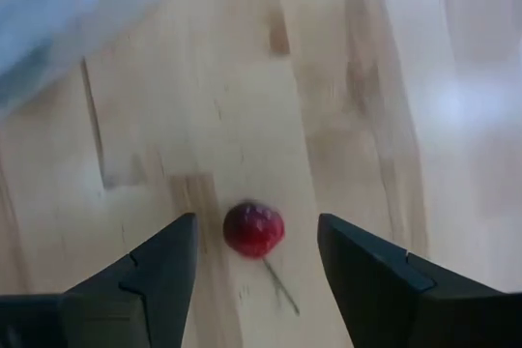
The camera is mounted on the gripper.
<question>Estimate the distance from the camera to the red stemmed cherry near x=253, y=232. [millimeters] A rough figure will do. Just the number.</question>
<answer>129</answer>
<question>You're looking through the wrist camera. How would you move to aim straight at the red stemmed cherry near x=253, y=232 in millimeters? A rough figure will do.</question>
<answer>4 left; 12 down</answer>
